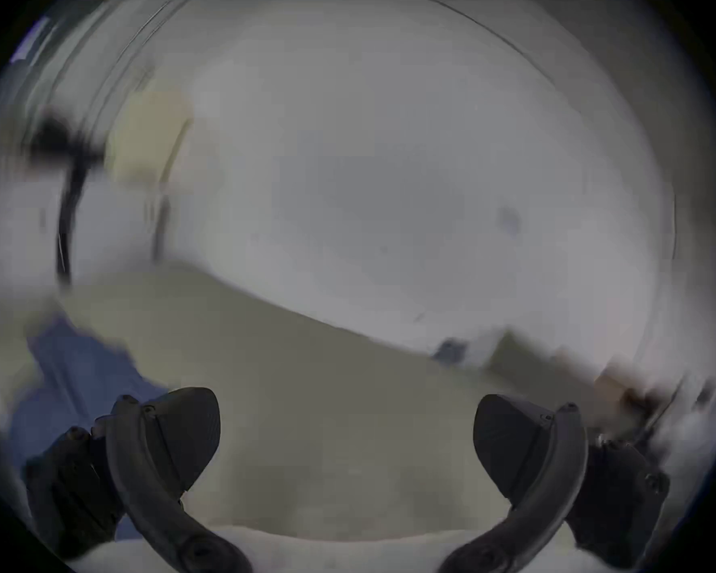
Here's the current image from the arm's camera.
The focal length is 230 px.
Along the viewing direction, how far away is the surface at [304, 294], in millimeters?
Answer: 1178
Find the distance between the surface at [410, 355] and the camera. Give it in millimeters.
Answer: 1099
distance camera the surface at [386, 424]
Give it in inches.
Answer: 21.9
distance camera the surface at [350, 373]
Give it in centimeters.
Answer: 78.1
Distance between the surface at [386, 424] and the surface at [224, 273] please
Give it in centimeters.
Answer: 109.2
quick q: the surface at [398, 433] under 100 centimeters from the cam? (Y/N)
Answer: Y.
